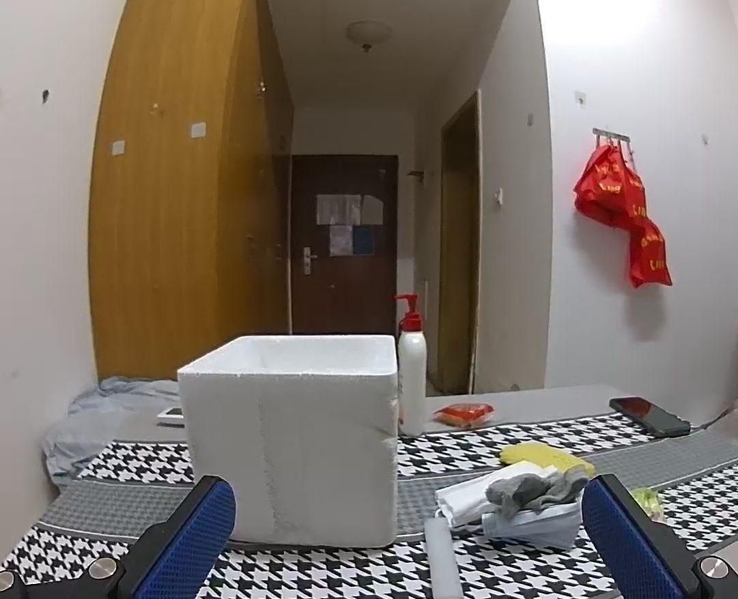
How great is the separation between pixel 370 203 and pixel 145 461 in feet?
12.392

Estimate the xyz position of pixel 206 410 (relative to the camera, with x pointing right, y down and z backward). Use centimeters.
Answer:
(-13.1, 8.4, -31.0)

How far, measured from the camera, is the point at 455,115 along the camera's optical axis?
2645mm

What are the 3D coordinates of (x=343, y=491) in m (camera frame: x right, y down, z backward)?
(-0.023, 0.153, -0.312)

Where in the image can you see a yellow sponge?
[541,458]

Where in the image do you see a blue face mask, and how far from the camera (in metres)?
(533, 526), 0.294 metres

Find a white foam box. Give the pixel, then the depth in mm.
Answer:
(295, 439), 308 mm

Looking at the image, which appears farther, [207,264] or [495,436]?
[207,264]

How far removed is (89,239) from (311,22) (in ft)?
6.210

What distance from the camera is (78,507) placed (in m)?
0.345

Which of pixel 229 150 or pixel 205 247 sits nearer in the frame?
pixel 205 247

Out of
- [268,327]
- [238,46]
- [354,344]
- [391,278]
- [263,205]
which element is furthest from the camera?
[391,278]

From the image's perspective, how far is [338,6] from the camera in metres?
2.104

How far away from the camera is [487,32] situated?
2.020 metres

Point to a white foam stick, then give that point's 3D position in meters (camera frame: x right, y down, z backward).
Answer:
(444, 563), at (0.057, 0.208, -0.282)

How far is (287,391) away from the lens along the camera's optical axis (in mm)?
305

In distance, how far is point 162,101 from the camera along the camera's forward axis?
142.5 centimetres

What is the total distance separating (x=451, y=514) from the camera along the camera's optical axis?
358 mm

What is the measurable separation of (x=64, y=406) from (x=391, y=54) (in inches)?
116.83

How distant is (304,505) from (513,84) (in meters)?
2.049

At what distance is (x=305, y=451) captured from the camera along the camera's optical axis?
12.19 inches
